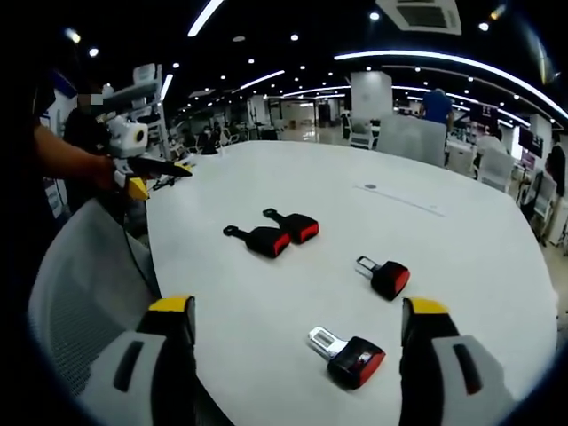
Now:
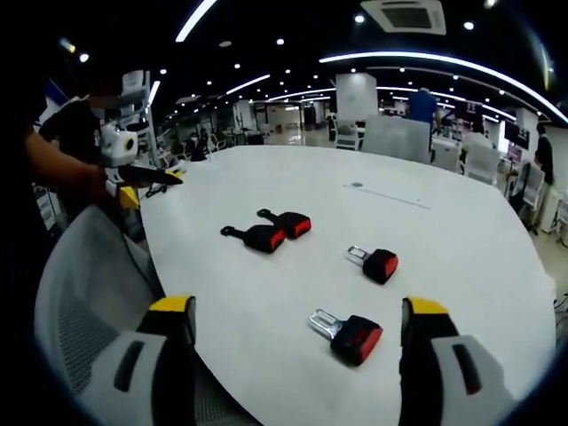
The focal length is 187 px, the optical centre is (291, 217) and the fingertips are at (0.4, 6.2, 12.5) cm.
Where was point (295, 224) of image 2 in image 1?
[301, 229]
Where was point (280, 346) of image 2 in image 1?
[275, 363]
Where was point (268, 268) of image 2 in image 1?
[270, 274]
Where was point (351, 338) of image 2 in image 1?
[350, 361]
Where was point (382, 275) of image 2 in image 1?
[391, 291]
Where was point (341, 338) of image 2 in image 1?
[340, 360]
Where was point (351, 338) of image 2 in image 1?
[351, 362]
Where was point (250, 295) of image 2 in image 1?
[249, 304]
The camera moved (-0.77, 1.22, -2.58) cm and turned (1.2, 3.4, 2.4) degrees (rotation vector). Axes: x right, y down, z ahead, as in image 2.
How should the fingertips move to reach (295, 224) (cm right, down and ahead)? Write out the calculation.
In image 1: (301, 229)
Lens distortion: small
Corrected for the turn = (301, 229) rotated by (-1.2, -3.4, -2.4) degrees = (290, 233)
Parallax in y = 233 - 224 = 9 px, too small to triangulate
Estimated depth ≈ 35.8 cm
Right of the camera ≈ 0.8 cm
Down from the camera ≈ 1.5 cm
Offset = (right, down, depth) - fingertips = (0.8, 1.5, 35.8) - (0.4, 6.2, 12.5) = (0.4, -4.7, 23.3) cm
Between the fingers? no
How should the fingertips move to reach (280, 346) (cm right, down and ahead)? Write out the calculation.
In image 1: (275, 363)
Lens distortion: too large to triangulate
Estimated depth ≈ 18.2 cm
Right of the camera ≈ -1.3 cm
Down from the camera ≈ 15.2 cm
Offset = (right, down, depth) - fingertips = (-1.3, 15.2, 18.2) - (0.4, 6.2, 12.5) = (-1.7, 9.0, 5.7) cm
Between the fingers? no
